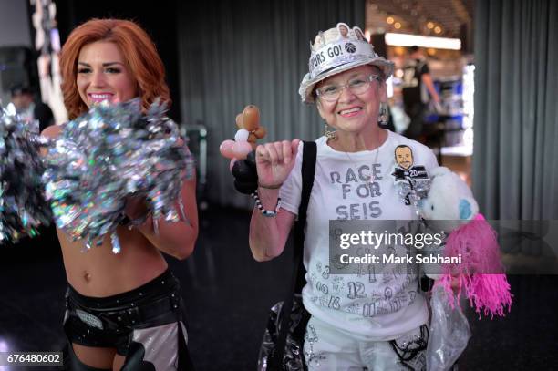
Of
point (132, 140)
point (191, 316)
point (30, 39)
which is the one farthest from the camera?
point (30, 39)

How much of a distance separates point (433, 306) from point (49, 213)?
922mm

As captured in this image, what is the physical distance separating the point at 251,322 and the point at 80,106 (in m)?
2.08

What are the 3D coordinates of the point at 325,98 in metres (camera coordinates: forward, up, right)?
(1.18, 0.21, 0.11)

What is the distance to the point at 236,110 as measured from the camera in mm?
6492

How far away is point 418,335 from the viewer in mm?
1185

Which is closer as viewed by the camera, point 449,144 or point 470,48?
point 470,48

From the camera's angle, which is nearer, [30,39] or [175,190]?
[175,190]

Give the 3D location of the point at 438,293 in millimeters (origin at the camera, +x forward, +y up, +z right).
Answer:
(1175, -263, 389)

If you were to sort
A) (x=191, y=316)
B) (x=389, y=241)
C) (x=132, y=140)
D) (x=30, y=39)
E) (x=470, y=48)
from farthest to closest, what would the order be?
(x=30, y=39) → (x=470, y=48) → (x=191, y=316) → (x=389, y=241) → (x=132, y=140)

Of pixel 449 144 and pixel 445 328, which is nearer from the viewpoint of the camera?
pixel 445 328

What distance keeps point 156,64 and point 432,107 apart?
5950 mm

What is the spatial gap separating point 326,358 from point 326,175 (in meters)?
0.45

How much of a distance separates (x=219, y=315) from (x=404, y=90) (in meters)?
4.15

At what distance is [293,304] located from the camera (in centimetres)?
127

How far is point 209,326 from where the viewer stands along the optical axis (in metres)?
3.04

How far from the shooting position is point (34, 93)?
254 inches

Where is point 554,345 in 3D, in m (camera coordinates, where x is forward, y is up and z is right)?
(2.59, -0.87, 1.49)

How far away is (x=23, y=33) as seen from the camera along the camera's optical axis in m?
6.42

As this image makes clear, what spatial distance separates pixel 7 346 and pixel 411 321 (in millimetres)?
2678

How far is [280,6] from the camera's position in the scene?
5.61 metres

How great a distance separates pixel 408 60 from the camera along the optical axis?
6094mm

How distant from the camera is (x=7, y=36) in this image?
20.8 feet
